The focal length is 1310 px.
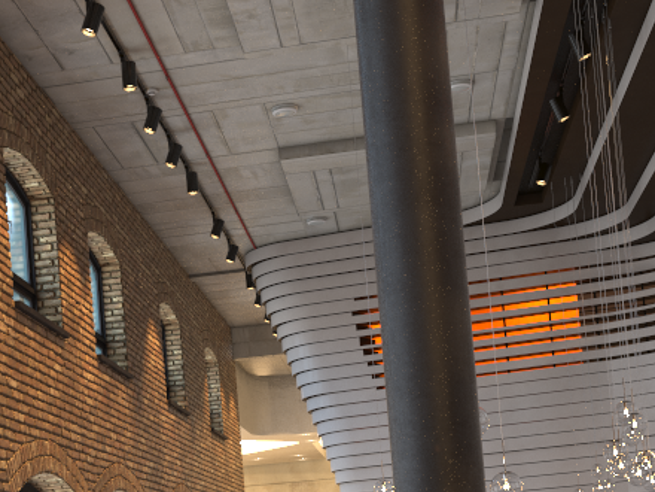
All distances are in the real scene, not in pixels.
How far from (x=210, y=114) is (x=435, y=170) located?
828 centimetres

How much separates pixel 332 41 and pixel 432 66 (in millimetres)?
6252

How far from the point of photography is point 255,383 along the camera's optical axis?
102 ft

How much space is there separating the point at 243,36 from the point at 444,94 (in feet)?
19.9

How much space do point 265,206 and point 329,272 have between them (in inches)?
78.5

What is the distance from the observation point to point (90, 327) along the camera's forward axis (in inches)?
522

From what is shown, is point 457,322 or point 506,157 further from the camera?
point 506,157

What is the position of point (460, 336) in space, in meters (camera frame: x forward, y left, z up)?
(5.50, -0.54, -0.37)

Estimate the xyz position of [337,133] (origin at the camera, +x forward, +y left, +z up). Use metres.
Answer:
(14.72, -0.08, 1.17)

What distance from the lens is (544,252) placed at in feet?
59.9

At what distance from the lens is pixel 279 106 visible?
13.7 metres

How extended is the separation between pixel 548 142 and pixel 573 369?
11.6 ft

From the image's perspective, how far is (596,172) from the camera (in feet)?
52.1

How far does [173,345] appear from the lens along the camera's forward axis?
19.0m

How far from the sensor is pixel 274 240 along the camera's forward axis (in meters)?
18.9

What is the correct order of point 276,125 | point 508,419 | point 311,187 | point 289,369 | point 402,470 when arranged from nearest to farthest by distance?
1. point 402,470
2. point 276,125
3. point 311,187
4. point 508,419
5. point 289,369

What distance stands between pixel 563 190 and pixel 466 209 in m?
1.60

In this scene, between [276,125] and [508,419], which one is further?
[508,419]

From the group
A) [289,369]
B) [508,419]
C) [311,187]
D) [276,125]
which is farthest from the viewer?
[289,369]

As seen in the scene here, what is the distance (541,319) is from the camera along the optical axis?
770 inches

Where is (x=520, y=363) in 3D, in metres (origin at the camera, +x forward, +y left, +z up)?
(17.95, -2.56, -1.57)

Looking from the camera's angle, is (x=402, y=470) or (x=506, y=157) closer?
(x=402, y=470)

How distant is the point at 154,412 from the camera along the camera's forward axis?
16.2 meters
